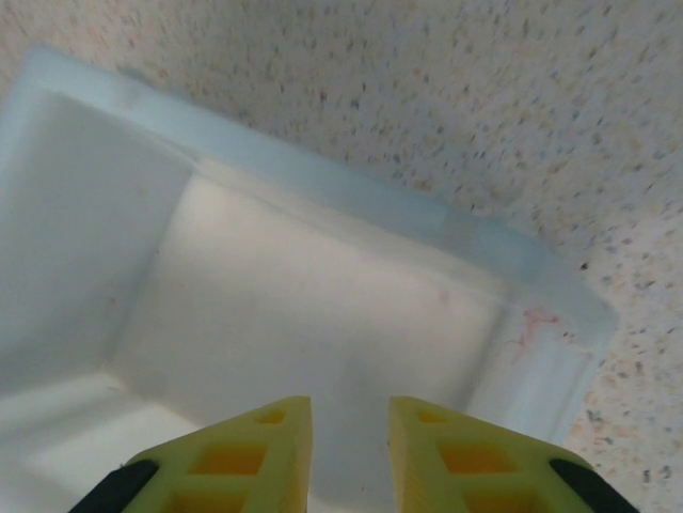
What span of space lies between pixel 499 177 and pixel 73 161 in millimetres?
151

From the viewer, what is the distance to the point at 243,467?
0.072 meters

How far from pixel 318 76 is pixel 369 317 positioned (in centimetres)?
10.6

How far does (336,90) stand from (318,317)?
9.7 centimetres

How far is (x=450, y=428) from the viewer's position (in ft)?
0.239

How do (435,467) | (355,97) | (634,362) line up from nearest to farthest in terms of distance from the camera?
(435,467), (634,362), (355,97)

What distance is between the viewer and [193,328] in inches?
7.13

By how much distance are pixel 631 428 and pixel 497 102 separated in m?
0.133

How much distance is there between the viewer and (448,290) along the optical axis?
0.539ft

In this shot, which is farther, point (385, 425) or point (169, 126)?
point (385, 425)

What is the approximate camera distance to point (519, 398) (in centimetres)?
15.7

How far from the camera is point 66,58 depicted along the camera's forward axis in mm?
109

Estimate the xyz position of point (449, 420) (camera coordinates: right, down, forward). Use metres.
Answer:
(0.020, 0.029, 0.076)

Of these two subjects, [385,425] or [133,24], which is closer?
[385,425]

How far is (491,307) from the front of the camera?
0.162 meters

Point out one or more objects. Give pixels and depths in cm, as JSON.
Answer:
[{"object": "white bin", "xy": [321, 300], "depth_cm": 17.3}]

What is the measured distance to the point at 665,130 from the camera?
0.156 metres

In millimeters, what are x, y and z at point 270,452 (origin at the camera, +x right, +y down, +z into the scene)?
(-12, 30, 66)
